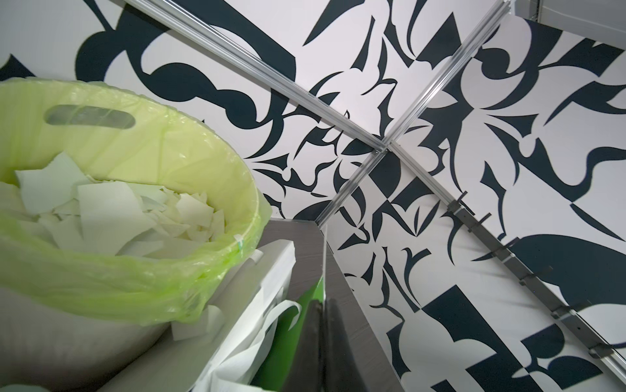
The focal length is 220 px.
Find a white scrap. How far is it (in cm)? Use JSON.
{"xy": [114, 219], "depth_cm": 28.2}
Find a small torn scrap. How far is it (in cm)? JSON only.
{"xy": [83, 214], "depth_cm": 26.6}
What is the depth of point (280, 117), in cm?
57.9
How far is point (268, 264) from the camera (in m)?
0.32
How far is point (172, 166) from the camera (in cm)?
37.5
